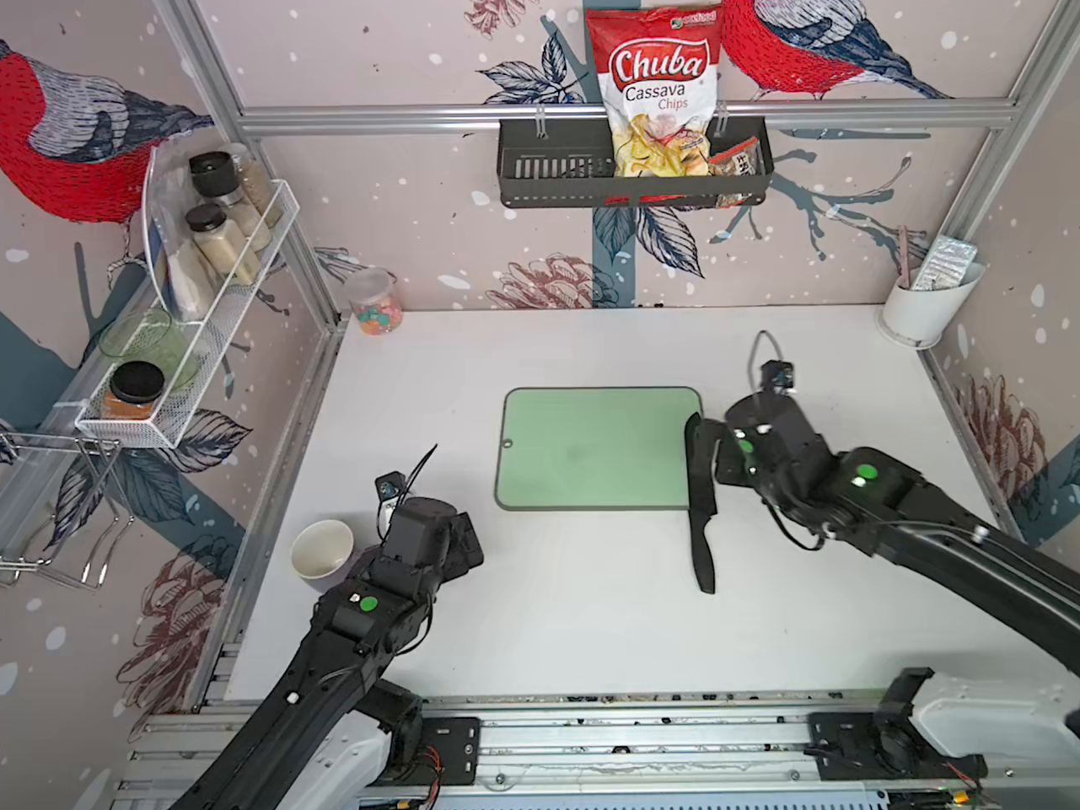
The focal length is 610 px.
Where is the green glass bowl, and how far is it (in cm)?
(153, 337), 71.5 cm
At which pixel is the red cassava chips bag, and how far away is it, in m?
(658, 67), 0.805 m
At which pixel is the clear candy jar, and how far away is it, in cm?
(377, 307), 118.0 cm
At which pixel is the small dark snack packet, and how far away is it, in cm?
(743, 160), 86.9 cm
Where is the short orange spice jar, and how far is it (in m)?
(134, 388), 0.600 m
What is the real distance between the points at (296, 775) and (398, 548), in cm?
19.6
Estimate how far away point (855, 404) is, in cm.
107.6
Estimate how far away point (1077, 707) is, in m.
0.484
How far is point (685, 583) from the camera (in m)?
0.893
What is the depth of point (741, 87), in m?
0.935
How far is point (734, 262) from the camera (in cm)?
121.9
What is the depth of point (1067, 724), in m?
0.478
